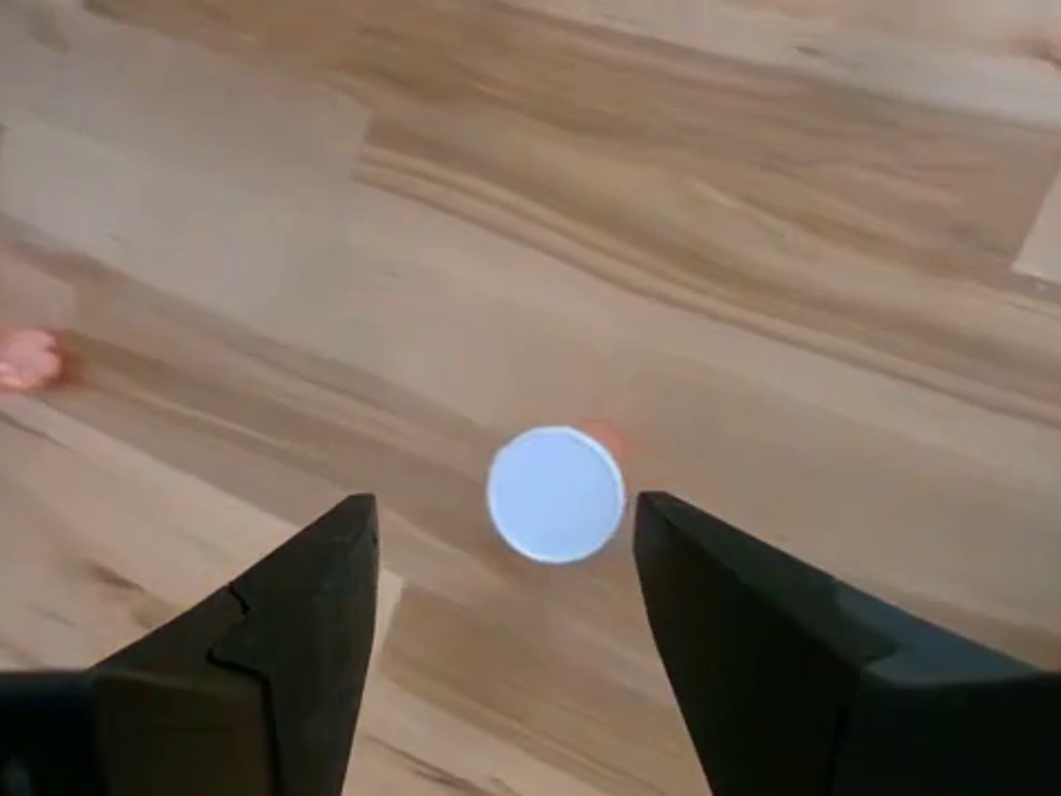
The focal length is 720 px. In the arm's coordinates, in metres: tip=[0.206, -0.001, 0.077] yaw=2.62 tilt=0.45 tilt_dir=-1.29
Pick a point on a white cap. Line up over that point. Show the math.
White cap: at (555, 496)
Spot straight below the gripper: (557, 486)
Gap right in the picture ~ -0.001 m
Gap up in the picture ~ -0.002 m
Picture right, in the arm's axes = (cos(yaw), sin(yaw)) = (cos(2.62), sin(2.62)) = (-0.867, 0.498)
Picture up, in the arm's axes = (-sin(yaw), cos(yaw)) = (-0.498, -0.867)
Move = gap right * picture right + gap up * picture up = -0.001 * (-0.867, 0.498) + (-0.002) * (-0.498, -0.867) = (0.002, 0.001) m
New position = tip + move = (0.206, -0.001) + (0.002, 0.001) = (0.208, 0.000) m
Length of the move = sqrt(0.002**2 + 0.001**2) = 0.002 m
Already lined up (within 0.02 m)? 0.002 < 0.02, so yes
